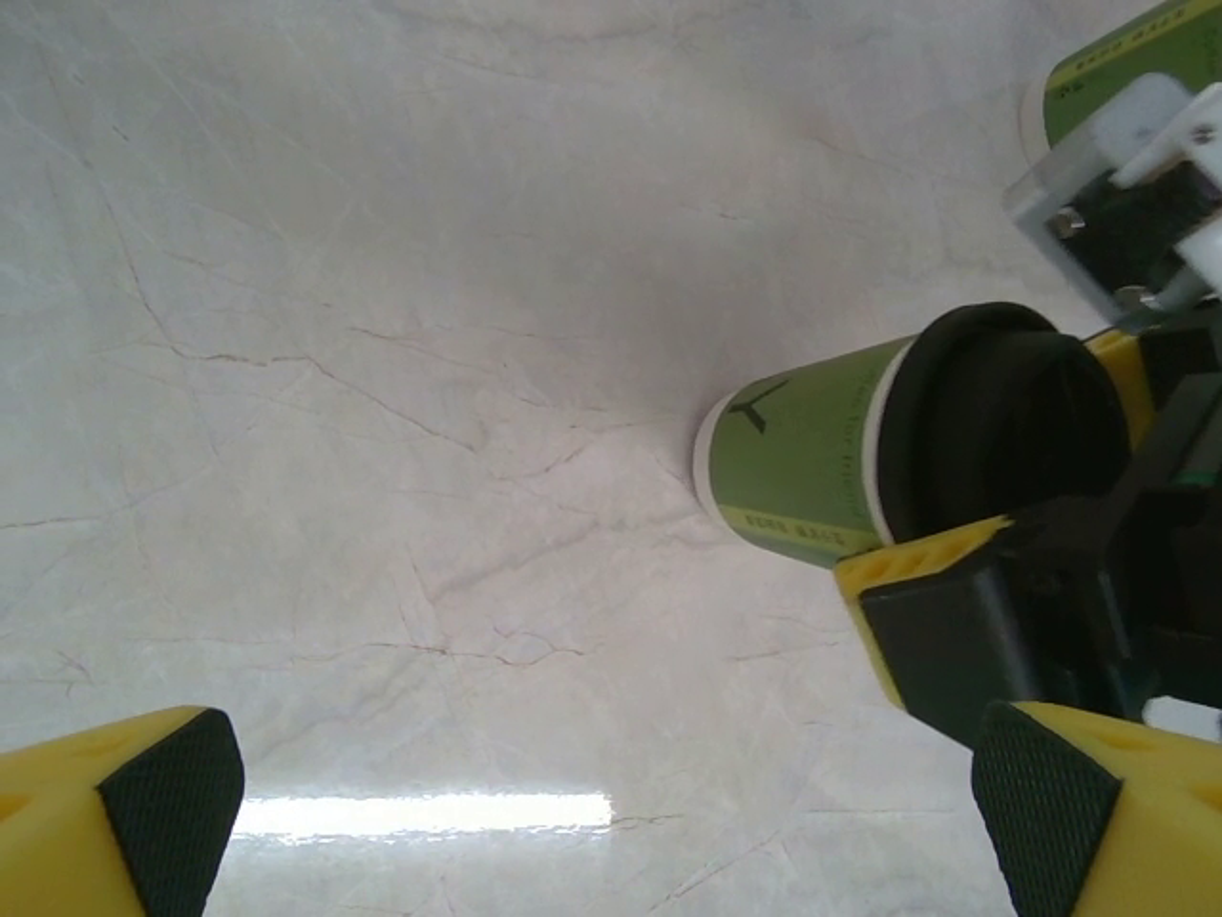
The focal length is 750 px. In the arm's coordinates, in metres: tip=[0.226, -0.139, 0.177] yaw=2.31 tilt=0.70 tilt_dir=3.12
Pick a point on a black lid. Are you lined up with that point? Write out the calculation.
Black lid: at (993, 430)
Going straight down, the gripper lands at: (341, 593)
Offset right in the picture ≈ 0.125 m
Offset up in the picture ≈ 0.044 m
Picture right, in the arm's axes = (cos(yaw), sin(yaw)) = (cos(2.31), sin(2.31)) = (-0.674, 0.739)
Picture up, in the arm's axes = (-sin(yaw), cos(yaw)) = (-0.739, -0.674)
Move = offset right × picture right + offset up × picture up = 0.125 × (-0.674, 0.739) + 0.044 × (-0.739, -0.674) = (-0.117, 0.063) m
New position = tip + move = (0.226, -0.139) + (-0.117, 0.063) = (0.109, -0.076) m
Distance to move = √((-0.117)² + 0.063²) = 0.133 m
Lined up (within 0.02 m)? 0.133 ≥ 0.02, so no
